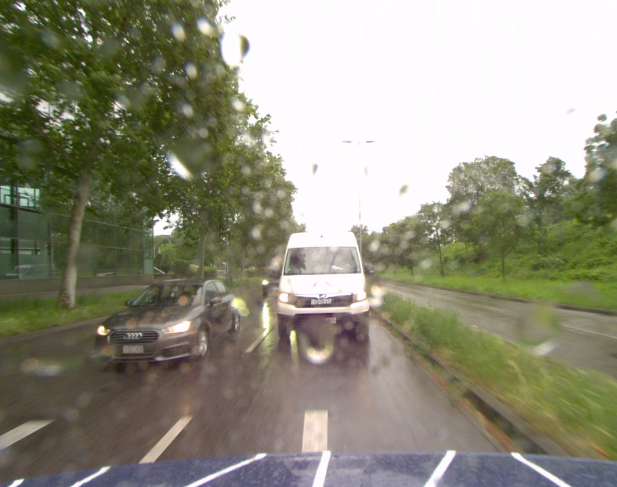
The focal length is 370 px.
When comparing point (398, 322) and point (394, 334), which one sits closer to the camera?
point (394, 334)

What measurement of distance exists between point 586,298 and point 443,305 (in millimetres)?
6823

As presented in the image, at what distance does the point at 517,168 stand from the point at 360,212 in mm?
29396

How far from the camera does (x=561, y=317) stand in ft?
39.2

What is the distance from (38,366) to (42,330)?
397 centimetres

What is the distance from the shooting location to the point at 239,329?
29.9 feet

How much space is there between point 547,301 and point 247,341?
553 inches

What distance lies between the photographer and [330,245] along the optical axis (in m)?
9.18

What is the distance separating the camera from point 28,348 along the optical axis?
367 inches

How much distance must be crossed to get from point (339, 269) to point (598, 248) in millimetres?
25356

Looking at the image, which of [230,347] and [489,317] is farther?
[489,317]

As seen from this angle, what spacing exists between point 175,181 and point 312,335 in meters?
24.3

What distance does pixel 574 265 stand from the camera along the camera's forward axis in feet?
85.2

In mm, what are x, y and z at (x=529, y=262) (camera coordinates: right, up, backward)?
(20652, -1811, -33088)

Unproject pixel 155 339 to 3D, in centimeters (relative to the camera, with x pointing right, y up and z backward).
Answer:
(-233, -149, -574)

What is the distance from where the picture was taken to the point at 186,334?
6.14m

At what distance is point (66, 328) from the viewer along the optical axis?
36.7 feet

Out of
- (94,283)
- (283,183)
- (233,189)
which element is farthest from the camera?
(94,283)

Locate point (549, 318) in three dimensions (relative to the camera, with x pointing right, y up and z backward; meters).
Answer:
(8.13, -2.52, -11.81)

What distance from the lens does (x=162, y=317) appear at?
6088 millimetres

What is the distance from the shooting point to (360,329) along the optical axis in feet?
27.5

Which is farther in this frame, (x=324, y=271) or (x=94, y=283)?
(x=94, y=283)

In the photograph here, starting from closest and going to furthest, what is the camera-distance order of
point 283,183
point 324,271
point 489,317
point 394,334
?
point 394,334, point 324,271, point 489,317, point 283,183
